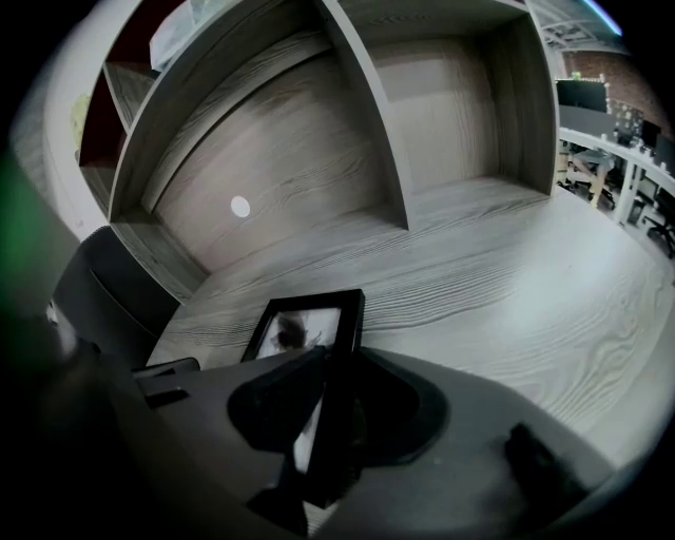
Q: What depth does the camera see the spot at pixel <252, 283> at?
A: approximately 260 millimetres
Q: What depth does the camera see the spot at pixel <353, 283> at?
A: approximately 164 millimetres
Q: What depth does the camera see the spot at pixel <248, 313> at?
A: approximately 201 millimetres
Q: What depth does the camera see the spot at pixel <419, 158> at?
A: approximately 232 millimetres
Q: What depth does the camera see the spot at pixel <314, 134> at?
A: approximately 215 millimetres
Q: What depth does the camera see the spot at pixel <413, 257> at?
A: approximately 156 millimetres
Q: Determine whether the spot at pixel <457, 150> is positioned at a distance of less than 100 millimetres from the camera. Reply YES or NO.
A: NO
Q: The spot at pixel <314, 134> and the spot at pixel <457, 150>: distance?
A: approximately 254 millimetres
